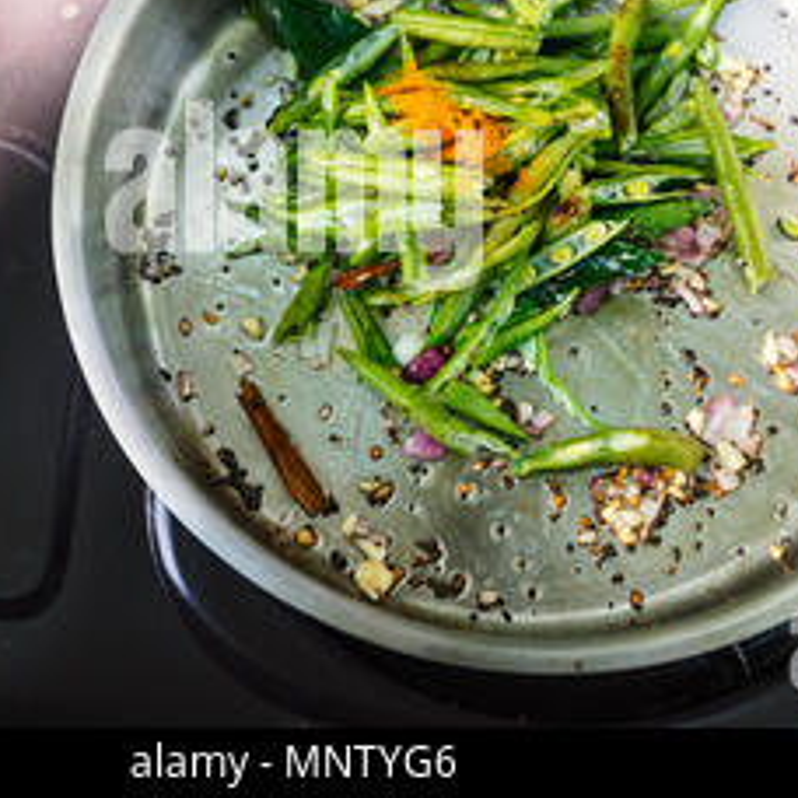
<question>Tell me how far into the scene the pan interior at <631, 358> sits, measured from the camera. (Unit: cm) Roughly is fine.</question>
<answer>41 cm, roughly.</answer>
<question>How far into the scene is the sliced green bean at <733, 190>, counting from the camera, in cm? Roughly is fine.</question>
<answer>About 41 cm from the camera.</answer>
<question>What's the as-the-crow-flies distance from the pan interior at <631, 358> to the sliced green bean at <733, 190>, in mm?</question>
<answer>Roughly 54 mm in a straight line.</answer>
